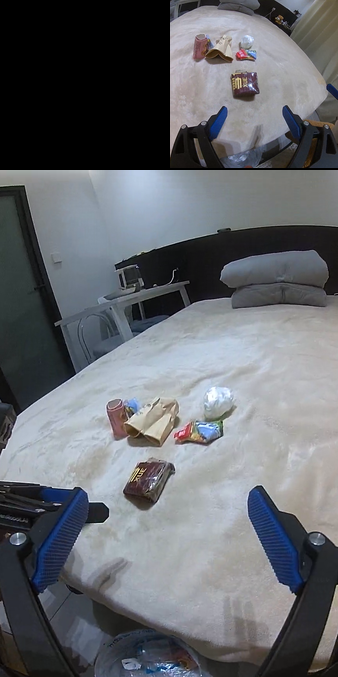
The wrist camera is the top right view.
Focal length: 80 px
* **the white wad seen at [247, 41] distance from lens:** 240 mm
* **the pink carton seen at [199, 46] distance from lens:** 136 mm
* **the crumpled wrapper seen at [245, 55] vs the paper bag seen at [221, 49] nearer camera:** the paper bag
